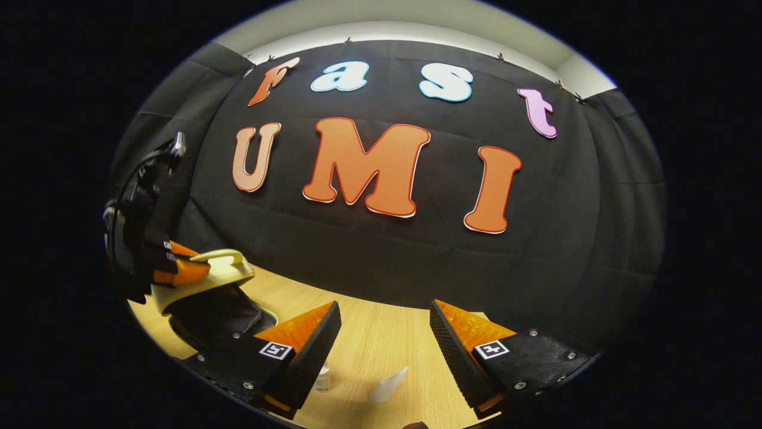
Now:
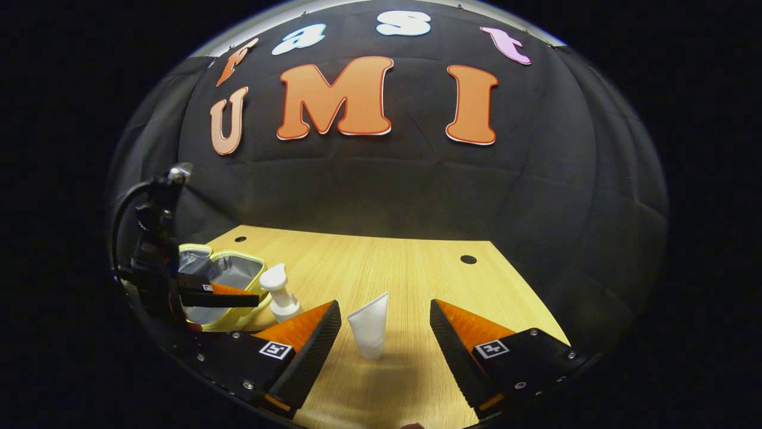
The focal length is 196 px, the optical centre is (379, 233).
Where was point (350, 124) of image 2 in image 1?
[378, 201]
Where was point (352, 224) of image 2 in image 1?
[358, 290]
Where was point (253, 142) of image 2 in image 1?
[275, 189]
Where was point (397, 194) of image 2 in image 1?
[407, 270]
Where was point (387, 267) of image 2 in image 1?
[388, 336]
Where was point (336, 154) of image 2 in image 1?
[358, 227]
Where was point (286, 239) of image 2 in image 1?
[291, 291]
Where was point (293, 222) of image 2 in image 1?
[300, 276]
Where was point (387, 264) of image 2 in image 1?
[388, 333]
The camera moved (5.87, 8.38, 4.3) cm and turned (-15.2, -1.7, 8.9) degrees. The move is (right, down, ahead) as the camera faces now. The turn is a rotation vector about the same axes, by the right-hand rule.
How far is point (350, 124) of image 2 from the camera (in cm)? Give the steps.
Same point in image 1: (378, 201)
Lens distortion: too large to triangulate
Depth ≈ 43.2 cm
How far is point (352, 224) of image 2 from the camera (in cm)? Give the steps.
Same point in image 1: (358, 290)
Lens distortion: too large to triangulate
Depth ≈ 63.5 cm
